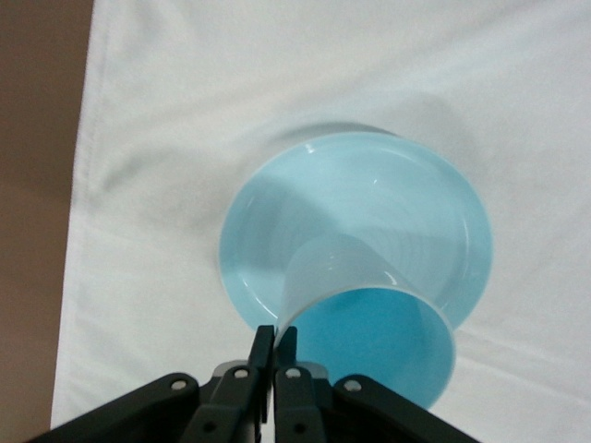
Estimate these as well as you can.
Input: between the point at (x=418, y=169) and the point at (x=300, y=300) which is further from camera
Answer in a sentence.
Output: Comparing how far the point at (x=418, y=169) and the point at (x=300, y=300) are from the camera, the farther is the point at (x=418, y=169).
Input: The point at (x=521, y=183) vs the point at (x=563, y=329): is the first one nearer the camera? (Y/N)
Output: Y
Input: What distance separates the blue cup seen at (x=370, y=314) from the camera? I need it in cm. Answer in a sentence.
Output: In this image, the depth of the blue cup seen at (x=370, y=314) is roughly 22.5 cm.
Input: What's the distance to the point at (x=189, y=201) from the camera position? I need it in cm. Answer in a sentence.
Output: The distance between the lens and the point at (x=189, y=201) is 25.2 cm.
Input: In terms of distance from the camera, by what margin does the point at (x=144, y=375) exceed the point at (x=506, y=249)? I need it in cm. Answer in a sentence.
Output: The extra depth of the point at (x=144, y=375) over the point at (x=506, y=249) is 8.0 cm.
